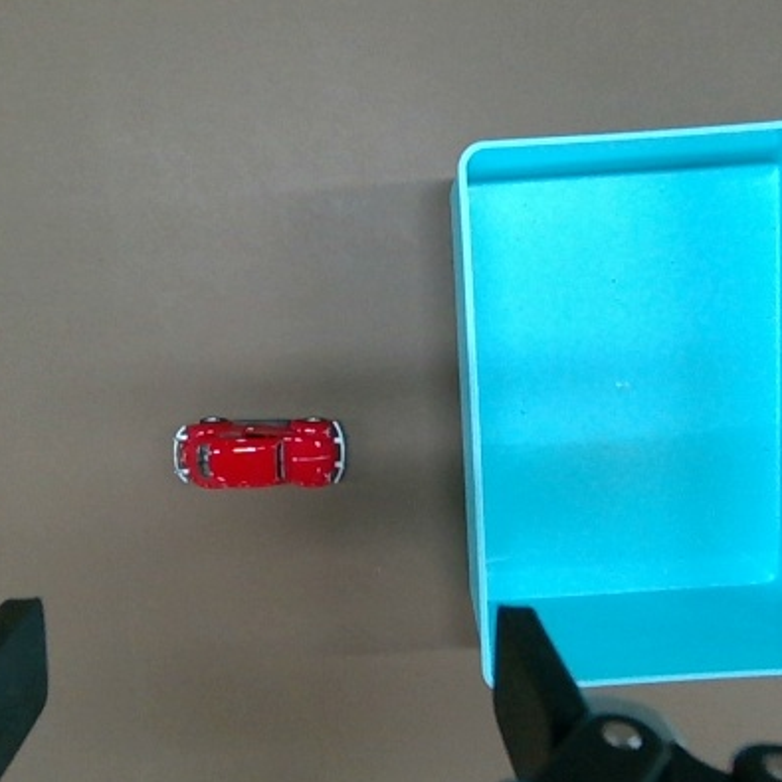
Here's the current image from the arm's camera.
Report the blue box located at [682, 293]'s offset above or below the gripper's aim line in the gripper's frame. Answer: 53 millimeters up
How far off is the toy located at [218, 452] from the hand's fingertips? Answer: About 344 millimeters
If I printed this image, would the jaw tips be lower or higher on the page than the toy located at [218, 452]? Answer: Lower
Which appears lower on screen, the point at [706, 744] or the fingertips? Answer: The point at [706, 744]
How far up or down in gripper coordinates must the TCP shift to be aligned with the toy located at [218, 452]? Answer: 49 millimeters down
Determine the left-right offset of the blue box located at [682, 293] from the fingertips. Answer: 255 millimeters to the right
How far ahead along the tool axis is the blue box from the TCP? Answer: About 360 millimeters
